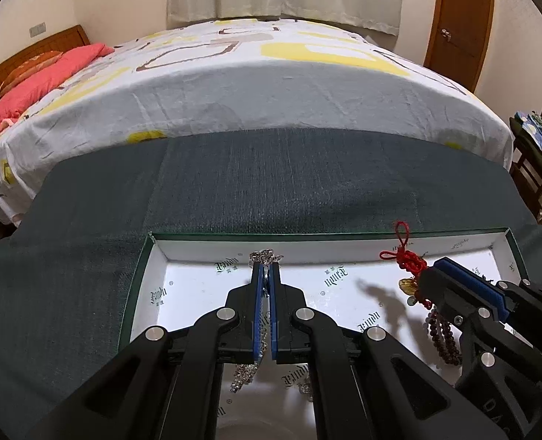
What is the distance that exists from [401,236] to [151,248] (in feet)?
0.556

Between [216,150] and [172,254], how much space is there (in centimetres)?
16.5

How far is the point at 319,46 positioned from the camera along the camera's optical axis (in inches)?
14.36

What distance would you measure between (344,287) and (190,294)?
0.106 meters

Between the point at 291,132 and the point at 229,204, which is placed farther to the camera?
the point at 291,132

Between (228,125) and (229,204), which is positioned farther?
(228,125)

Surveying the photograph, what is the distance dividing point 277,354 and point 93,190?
28.8 centimetres

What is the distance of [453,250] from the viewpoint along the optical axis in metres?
0.155

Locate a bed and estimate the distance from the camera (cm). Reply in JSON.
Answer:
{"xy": [266, 85], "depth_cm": 27.8}

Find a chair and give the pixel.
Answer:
(540,160)

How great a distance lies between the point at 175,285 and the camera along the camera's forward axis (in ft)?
0.482

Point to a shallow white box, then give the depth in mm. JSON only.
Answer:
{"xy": [207, 261], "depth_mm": 154}

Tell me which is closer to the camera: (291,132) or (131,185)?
(131,185)

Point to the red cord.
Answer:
(407, 259)

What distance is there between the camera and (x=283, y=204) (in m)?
0.215

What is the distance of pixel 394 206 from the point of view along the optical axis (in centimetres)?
21.5

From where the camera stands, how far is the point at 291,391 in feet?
0.352

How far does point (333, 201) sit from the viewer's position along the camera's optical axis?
0.217m

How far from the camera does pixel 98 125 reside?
0.288m

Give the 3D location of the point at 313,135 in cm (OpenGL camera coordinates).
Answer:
(5.8, 11.4, -28.8)

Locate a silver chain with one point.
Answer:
(266, 258)

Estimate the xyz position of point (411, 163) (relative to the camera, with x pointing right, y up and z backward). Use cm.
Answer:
(19.4, 7.6, -26.2)
